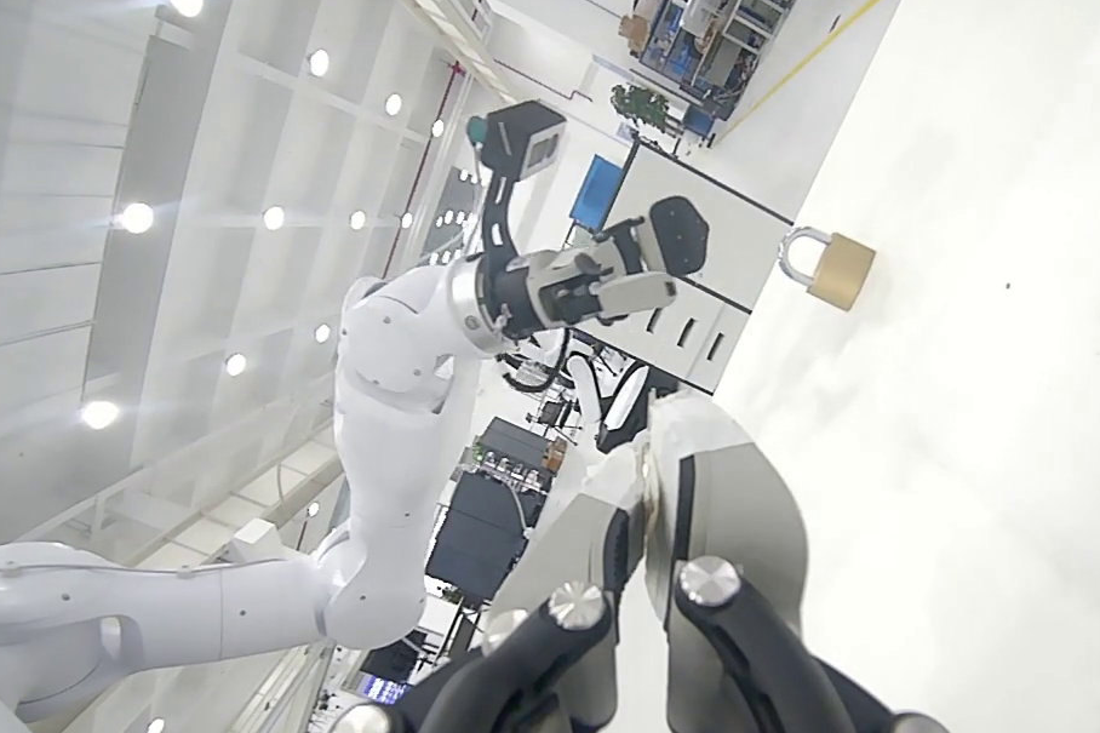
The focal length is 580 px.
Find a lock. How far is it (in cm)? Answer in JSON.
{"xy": [832, 270], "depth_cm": 39.9}
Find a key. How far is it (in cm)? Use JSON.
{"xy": [649, 477], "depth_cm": 11.3}
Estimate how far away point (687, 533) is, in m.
0.101
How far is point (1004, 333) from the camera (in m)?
0.241
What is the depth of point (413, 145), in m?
5.834
